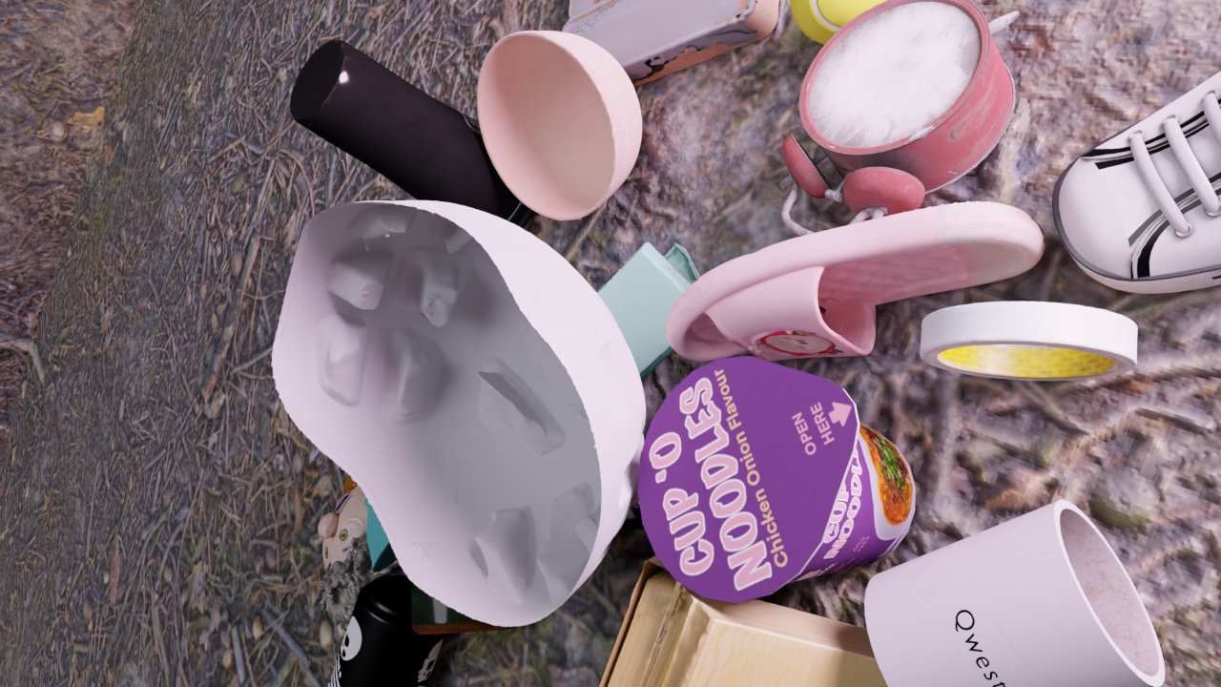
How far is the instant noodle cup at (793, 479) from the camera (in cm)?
47.5
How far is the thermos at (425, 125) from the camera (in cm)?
75.3
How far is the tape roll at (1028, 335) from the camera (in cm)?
42.2
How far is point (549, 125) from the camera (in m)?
0.666
